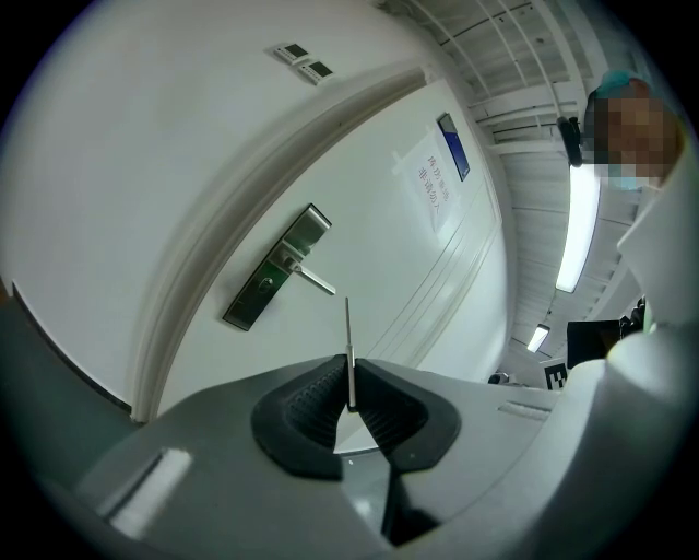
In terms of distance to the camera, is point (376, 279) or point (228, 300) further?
point (376, 279)

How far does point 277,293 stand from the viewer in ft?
1.182

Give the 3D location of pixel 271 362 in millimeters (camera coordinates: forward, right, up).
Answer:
(405, -210, -238)

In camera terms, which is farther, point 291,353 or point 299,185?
point 291,353

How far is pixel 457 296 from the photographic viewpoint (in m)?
0.789

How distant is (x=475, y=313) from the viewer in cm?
102.2

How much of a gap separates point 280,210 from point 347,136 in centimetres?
24.0

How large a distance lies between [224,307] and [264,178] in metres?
0.303

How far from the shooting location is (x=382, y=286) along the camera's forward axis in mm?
506

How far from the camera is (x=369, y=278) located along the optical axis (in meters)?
0.473

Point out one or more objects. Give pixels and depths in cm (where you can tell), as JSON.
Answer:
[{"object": "lock plate", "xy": [275, 271], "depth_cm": 33.7}, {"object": "key", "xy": [348, 346]}]

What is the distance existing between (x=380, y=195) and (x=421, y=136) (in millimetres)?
273

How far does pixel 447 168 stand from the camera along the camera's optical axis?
0.495 metres

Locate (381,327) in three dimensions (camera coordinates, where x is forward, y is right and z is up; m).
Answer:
(0.566, 0.122, -0.180)

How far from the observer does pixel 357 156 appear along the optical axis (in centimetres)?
34.6

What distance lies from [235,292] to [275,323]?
4.80 inches

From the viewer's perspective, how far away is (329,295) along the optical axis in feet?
1.407
